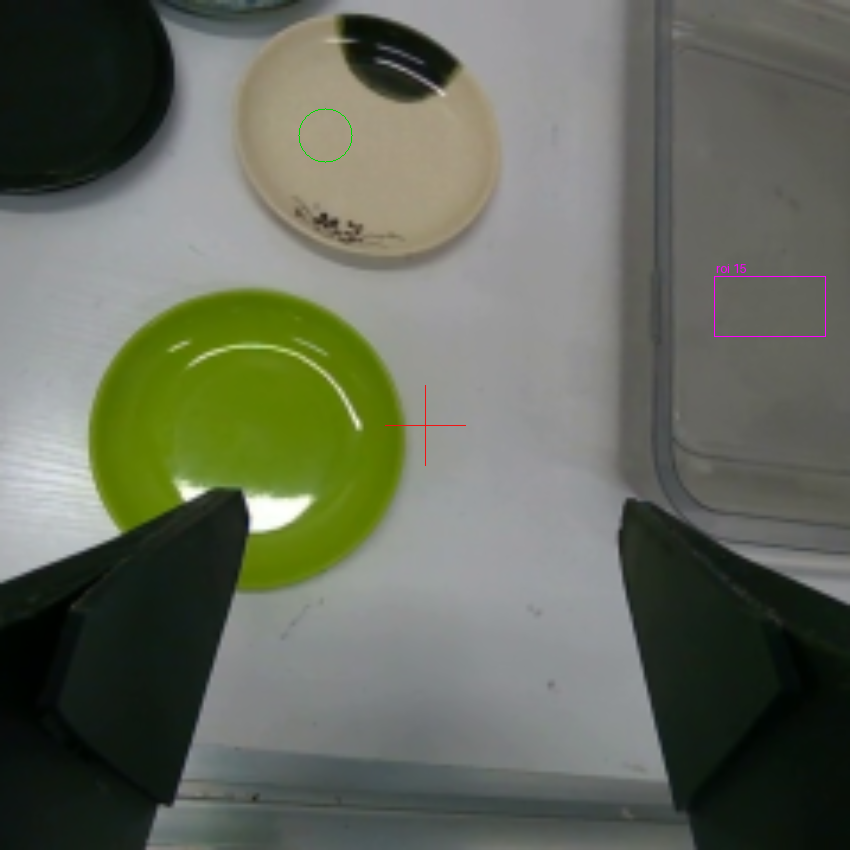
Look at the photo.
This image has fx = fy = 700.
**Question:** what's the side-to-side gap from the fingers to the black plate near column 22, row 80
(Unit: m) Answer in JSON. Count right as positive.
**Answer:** {"right_m": -0.221}

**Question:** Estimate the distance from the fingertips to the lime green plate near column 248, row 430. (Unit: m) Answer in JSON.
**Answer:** {"answer_m": 0.231}

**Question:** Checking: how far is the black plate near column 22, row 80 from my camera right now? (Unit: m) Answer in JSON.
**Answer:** {"answer_m": 0.356}

